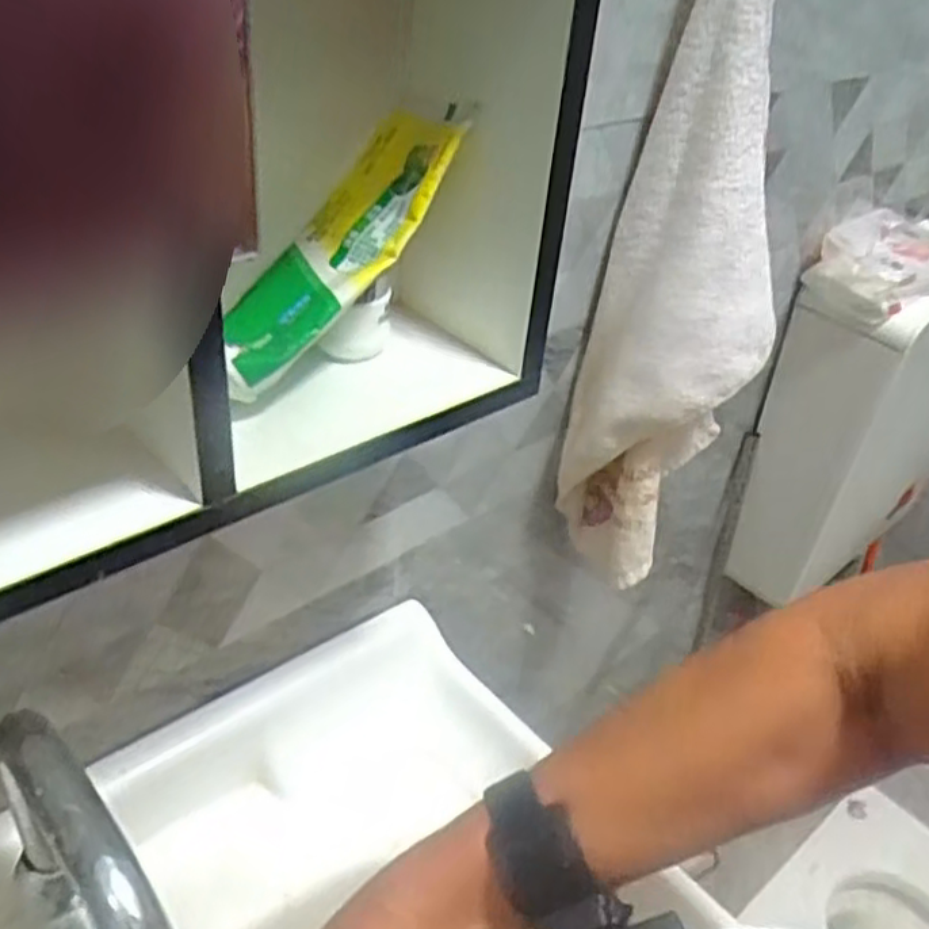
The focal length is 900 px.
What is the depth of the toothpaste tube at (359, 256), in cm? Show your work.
Edge pixels: (464, 122), (236, 401)
True size ≈ 17.4 cm
Apparent size = sqrt((464 - 236)^2 + (401 - 122)^2) = 360 px
Distance from the camera = focal length * true size / apparent size = 900 * 17.4 / 360 = 43.5 cm
